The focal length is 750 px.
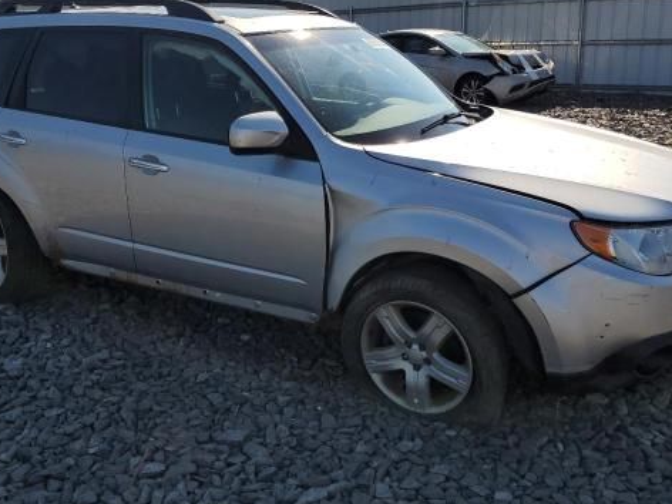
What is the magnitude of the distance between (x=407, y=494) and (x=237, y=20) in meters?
2.44

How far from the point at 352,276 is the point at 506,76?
34.1 feet

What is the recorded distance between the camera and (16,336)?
4325 mm

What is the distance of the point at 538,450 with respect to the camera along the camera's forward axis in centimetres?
314

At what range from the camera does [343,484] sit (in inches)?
116

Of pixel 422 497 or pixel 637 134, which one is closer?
pixel 422 497

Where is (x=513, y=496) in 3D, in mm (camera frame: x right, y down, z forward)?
(669, 922, 2873)

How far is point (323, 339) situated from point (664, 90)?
1331 cm

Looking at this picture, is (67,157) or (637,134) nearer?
(67,157)

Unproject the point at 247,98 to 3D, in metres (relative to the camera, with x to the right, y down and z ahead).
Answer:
(-0.43, -0.74, 3.57)

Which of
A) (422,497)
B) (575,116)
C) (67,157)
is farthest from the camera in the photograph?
(575,116)

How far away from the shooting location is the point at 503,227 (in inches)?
115

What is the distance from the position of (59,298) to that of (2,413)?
1391mm

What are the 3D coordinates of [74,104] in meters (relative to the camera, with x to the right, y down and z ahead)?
(-1.47, -0.83, 4.12)

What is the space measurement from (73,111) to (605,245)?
2893 millimetres

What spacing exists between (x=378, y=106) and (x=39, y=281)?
241 cm

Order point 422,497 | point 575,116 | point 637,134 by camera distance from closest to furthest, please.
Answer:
point 422,497 < point 637,134 < point 575,116

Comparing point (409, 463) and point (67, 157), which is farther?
point (67, 157)

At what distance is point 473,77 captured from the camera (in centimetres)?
1301

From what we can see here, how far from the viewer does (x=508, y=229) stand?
9.58 ft

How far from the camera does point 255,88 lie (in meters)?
3.53

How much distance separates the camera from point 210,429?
3356 millimetres

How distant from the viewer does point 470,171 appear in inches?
122
